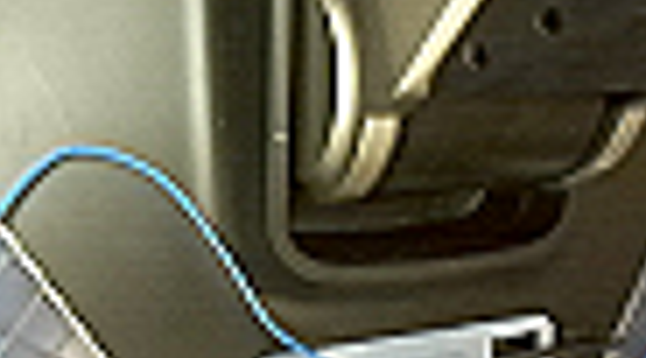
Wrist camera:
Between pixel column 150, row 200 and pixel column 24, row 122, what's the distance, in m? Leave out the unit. 0.08
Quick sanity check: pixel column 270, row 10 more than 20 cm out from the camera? yes
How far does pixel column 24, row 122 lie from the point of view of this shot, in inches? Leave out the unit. 12
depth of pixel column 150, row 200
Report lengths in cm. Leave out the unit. 33
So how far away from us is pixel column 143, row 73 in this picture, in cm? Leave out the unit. 33
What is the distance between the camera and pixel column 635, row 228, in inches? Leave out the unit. 19
